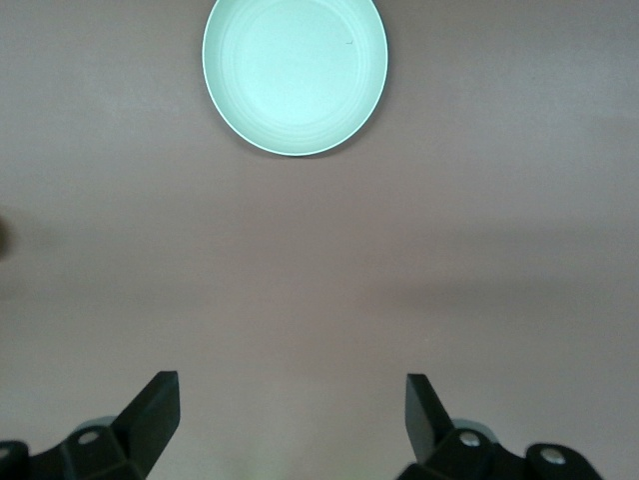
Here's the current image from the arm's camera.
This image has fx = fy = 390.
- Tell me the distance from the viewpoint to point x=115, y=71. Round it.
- It's roughly 0.50 m from the lens.
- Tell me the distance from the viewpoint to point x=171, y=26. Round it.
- It's roughly 0.48 m from the lens.
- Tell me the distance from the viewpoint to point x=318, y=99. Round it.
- It's roughly 0.50 m from the lens.
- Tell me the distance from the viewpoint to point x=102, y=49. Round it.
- It's roughly 0.49 m from the lens.
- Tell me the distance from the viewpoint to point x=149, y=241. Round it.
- It's roughly 0.55 m from the lens.
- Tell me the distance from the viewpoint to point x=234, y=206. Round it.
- It's roughly 0.53 m from the lens.
